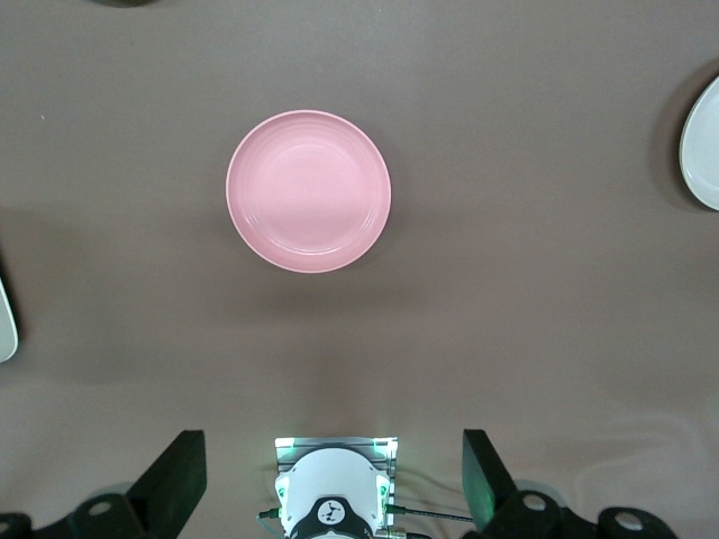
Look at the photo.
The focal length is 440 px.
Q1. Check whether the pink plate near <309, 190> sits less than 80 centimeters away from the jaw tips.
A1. yes

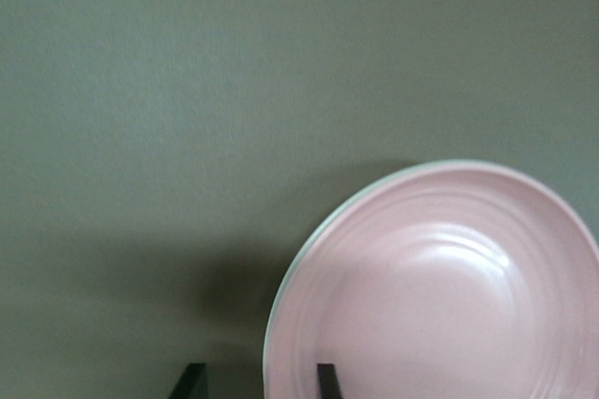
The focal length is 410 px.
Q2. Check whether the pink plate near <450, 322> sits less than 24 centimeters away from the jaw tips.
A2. yes

